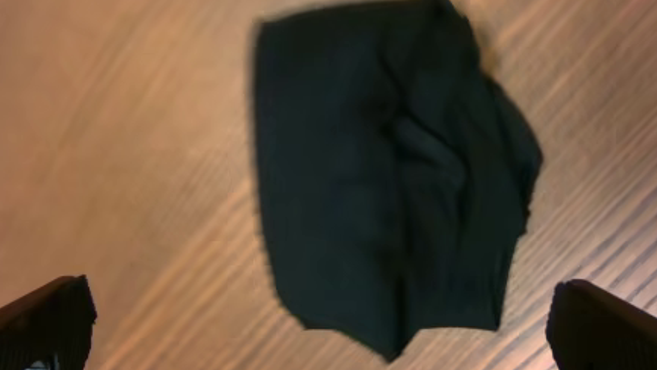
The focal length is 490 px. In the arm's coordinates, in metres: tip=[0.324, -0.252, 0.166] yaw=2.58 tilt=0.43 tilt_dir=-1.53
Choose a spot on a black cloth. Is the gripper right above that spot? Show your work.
Black cloth: at (401, 153)
Going straight down, the gripper lands at: (405, 166)
Error right in the picture ≈ -0.002 m
Error up in the picture ≈ 0.006 m
Picture right, in the arm's axes = (cos(yaw), sin(yaw)) = (cos(2.58), sin(2.58)) = (-0.846, 0.533)
Picture up, in the arm's axes = (-sin(yaw), cos(yaw)) = (-0.533, -0.846)
Move = error right * picture right + error up * picture up = -0.002 * (-0.846, 0.533) + 0.006 * (-0.533, -0.846) = (-0.002, -0.006) m
Goal = tip + move = (0.324, -0.252) + (-0.002, -0.006) = (0.322, -0.258) m
Length of the move = sqrt((-0.002)^2 + (-0.006)^2) = 0.006 m
Lined up (within 0.02 m)? 0.006 < 0.02, so yes
